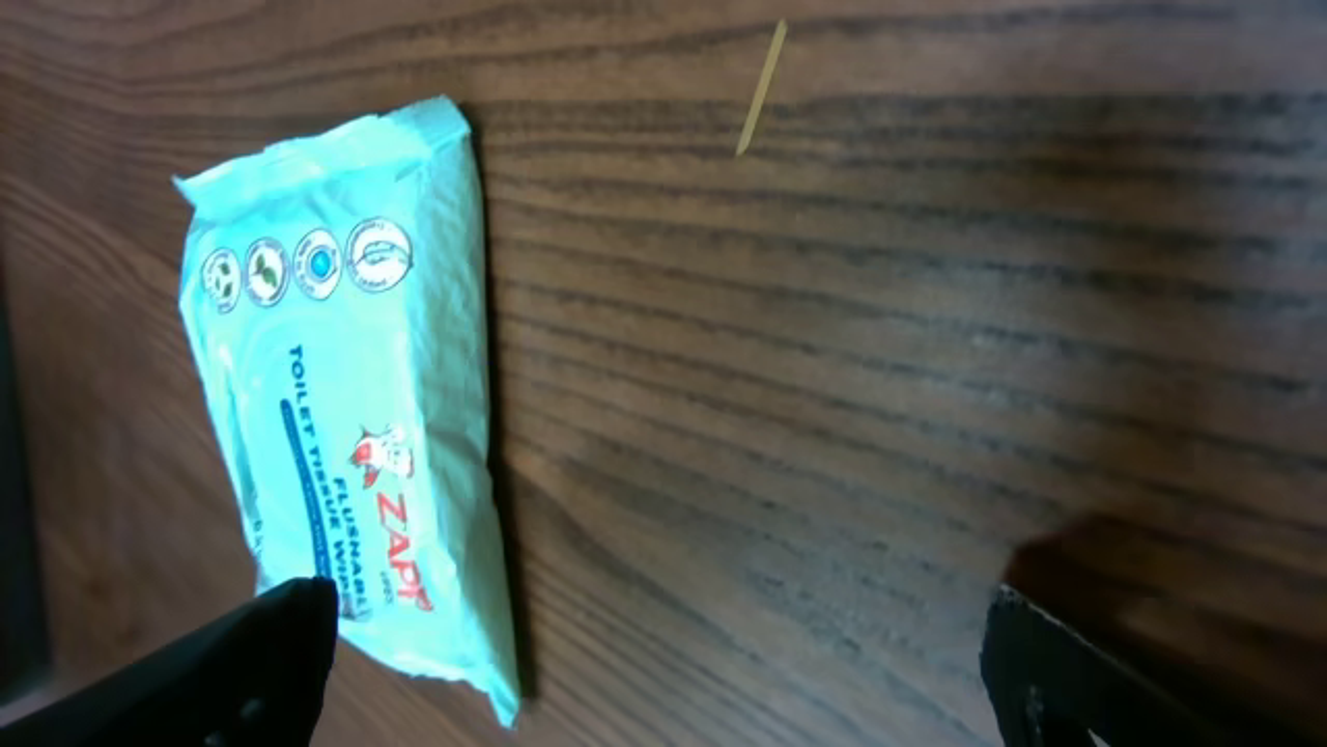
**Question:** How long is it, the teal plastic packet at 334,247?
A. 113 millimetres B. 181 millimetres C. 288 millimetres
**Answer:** A

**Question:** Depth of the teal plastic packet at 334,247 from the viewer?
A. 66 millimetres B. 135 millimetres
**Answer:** B

